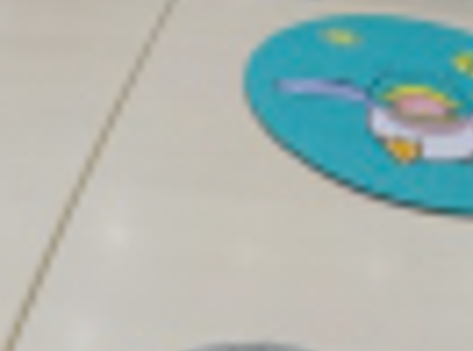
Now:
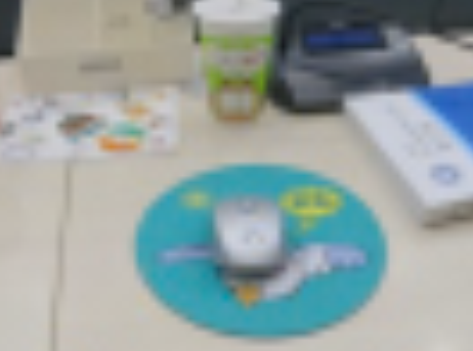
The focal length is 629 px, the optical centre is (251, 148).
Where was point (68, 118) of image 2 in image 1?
out of view
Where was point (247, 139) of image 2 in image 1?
out of view
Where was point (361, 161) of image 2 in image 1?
out of view
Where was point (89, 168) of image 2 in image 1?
out of view
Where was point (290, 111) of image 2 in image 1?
out of view
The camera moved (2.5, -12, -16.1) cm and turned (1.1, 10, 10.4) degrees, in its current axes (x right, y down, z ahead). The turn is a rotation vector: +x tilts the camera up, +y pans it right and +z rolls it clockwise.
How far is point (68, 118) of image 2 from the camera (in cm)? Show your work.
Match in image 1: out of view, so can't triangulate
Estimated depth ≈ 71.4 cm
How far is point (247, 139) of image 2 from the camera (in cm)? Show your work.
Match in image 1: out of view, so can't triangulate
Estimated depth ≈ 68.5 cm
